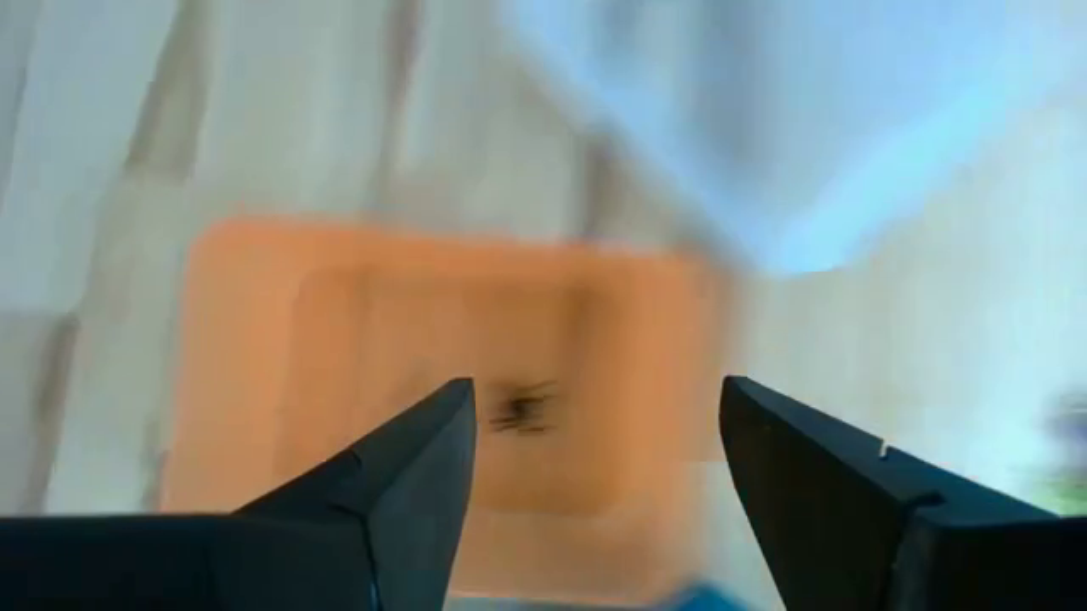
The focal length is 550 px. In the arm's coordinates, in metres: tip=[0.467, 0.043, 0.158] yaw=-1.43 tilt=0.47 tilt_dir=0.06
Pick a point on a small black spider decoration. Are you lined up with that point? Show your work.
Small black spider decoration: pixel (527, 399)
Where the gripper would land: (562, 379)
Error right in the picture ≈ -0.018 m
Error up in the picture ≈ -0.010 m
Picture right, in the arm's axes = (cos(yaw), sin(yaw)) = (cos(-1.43), sin(-1.43)) = (0.140, -0.990)
Picture up, in the arm's axes = (-sin(yaw), cos(yaw)) = (0.990, 0.140)
Move = error right × picture right + error up × picture up = -0.018 × (0.140, -0.990) + (-0.010) × (0.990, 0.140) = (-0.012, 0.016) m
Goal = tip + move = (0.467, 0.043) + (-0.012, 0.016) = (0.455, 0.059) m
Length of the move = √((-0.012)² + 0.016²) = 0.02000 m
Lined up (within 0.02 m)? 0.02000 ≥ 0.02, so no
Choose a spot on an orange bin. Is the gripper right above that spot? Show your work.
Orange bin: pixel (342, 314)
Where the gripper would land: (562, 379)
Error right in the picture ≈ -0.107 m
Error up in the picture ≈ 0.031 m
Picture right, in the arm's axes = (cos(yaw), sin(yaw)) = (cos(-1.43), sin(-1.43)) = (0.140, -0.990)
Picture up, in the arm's axes = (-sin(yaw), cos(yaw)) = (0.990, 0.140)
Move = error right × picture right + error up × picture up = -0.107 × (0.140, -0.990) + 0.031 × (0.990, 0.140) = (0.016, 0.110) m
Goal = tip + move = (0.467, 0.043) + (0.016, 0.110) = (0.483, 0.153) m
Length of the move = √(0.016² + 0.110²) = 0.111 m
Lined up (within 0.02 m)? 0.111 ≥ 0.02, so no
